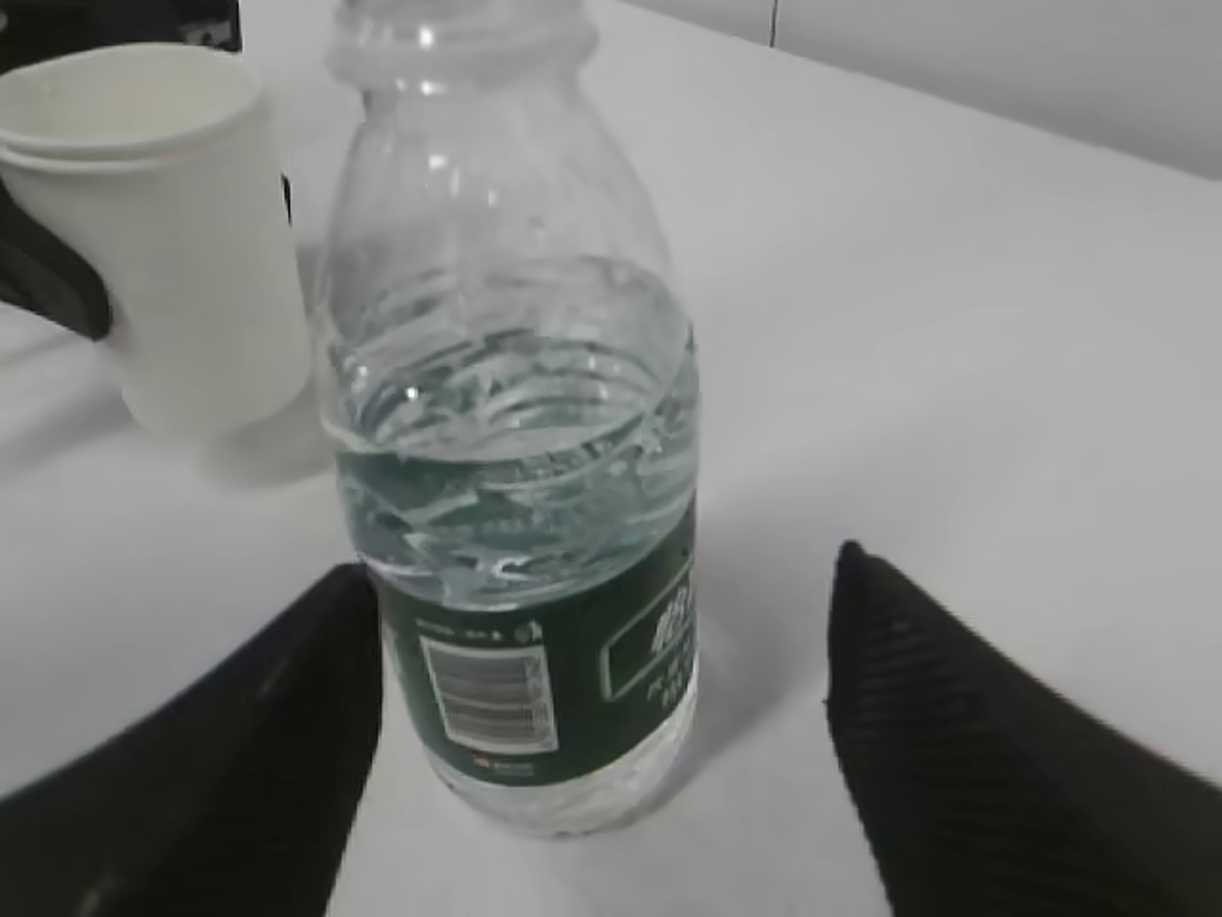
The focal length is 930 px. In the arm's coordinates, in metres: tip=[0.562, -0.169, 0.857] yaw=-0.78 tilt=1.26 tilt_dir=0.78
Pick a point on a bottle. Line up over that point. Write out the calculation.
Bottle: pixel (516, 497)
Going straight down, the gripper lands at: (596, 911)
Gap right in the picture ≈ -0.013 m
Gap up in the picture ≈ 0.023 m
Picture right, in the arm's axes = (cos(yaw), sin(yaw)) = (cos(-0.78), sin(-0.78)) = (0.711, -0.703)
Picture up, in the arm's axes = (-sin(yaw), cos(yaw)) = (0.703, 0.711)
Move = gap right * picture right + gap up * picture up = -0.013 * (0.711, -0.703) + 0.023 * (0.703, 0.711) = (0.007, 0.025) m
Target = tip + move = (0.562, -0.169) + (0.007, 0.025) = (0.569, -0.144) m
Distance to move = sqrt(0.007^2 + 0.025^2) = 0.026 m
Lined up before the move (within 0.02 m)? 0.026 >= 0.02, so no
